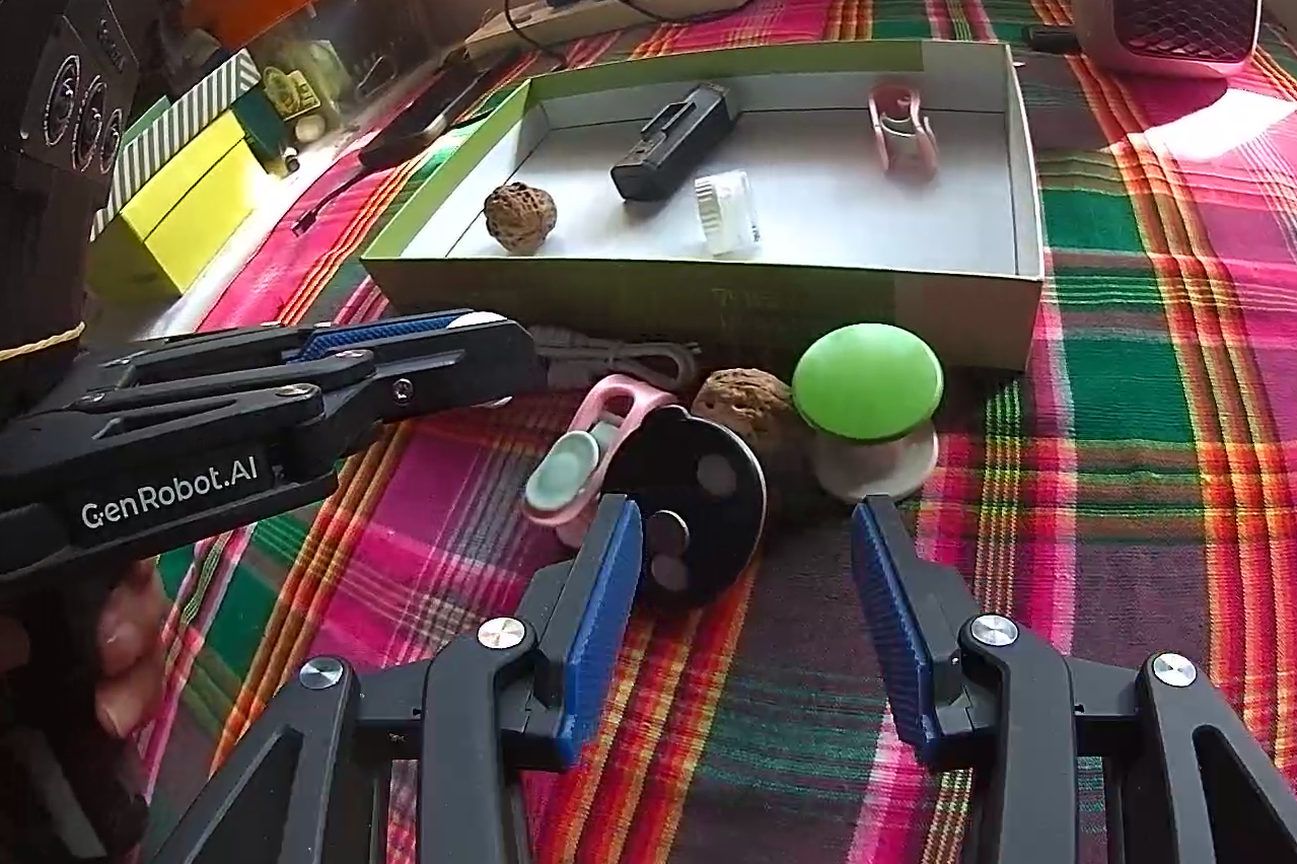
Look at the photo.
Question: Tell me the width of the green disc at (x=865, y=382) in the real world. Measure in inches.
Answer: 1.3

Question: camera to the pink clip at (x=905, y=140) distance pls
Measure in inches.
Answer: 8.8

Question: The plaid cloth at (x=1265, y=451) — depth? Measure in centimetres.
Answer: 12.5

